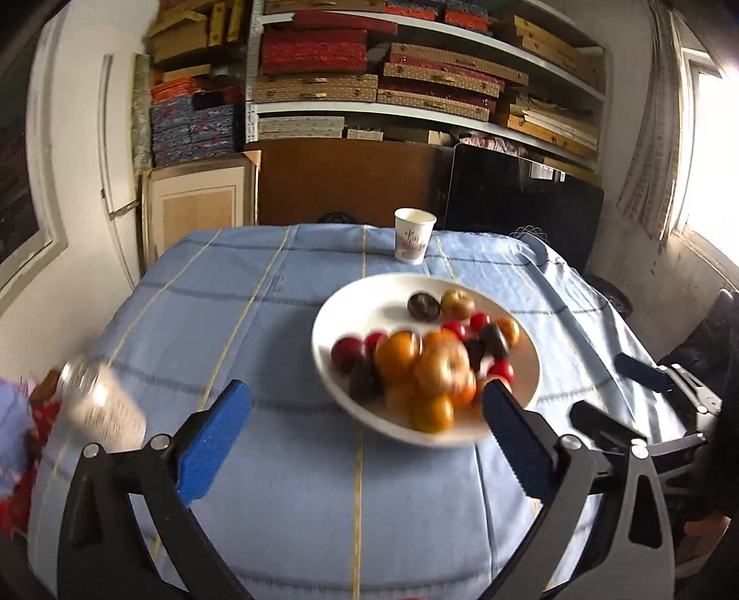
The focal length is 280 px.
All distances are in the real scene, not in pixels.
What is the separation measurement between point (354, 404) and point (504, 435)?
151mm

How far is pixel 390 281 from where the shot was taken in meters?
0.39

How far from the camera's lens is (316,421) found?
0.24 metres

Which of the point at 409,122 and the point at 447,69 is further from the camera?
the point at 409,122

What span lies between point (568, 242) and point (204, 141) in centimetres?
197.7

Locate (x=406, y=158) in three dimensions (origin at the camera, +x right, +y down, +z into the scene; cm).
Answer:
(18.3, -65.1, 114.2)

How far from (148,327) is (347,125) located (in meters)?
1.23

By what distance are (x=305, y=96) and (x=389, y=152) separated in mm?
452

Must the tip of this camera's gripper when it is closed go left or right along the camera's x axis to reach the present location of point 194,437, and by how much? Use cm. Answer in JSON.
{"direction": "left", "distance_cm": 5.1}

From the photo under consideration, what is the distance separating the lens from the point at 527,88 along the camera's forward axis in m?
1.10

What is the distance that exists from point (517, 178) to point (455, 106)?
439 mm

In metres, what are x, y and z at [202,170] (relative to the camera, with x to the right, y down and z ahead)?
(-0.753, -0.622, 1.053)

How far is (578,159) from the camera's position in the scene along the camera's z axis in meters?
1.11

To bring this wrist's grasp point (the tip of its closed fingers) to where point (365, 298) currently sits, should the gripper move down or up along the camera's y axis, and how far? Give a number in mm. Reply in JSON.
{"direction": "up", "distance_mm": 42}

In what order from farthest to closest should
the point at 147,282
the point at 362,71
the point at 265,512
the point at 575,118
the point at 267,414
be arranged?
the point at 575,118, the point at 362,71, the point at 147,282, the point at 267,414, the point at 265,512

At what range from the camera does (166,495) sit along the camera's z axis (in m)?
0.04

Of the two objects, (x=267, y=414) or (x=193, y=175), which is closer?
(x=267, y=414)

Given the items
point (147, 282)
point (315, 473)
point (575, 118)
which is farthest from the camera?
point (575, 118)

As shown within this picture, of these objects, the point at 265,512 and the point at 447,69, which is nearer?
the point at 265,512

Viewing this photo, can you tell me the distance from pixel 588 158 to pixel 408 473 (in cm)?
179.2

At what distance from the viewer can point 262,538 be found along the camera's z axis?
0.488 feet

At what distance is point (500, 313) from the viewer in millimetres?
350

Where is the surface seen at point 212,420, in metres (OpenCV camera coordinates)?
(-0.050, 0.038, 0.078)

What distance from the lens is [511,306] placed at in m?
0.42

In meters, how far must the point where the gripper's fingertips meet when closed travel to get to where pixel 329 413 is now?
0.14

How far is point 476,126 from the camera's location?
1.08 meters

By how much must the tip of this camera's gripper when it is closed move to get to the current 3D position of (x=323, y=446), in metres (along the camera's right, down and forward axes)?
(-0.037, 0.089, 0.094)
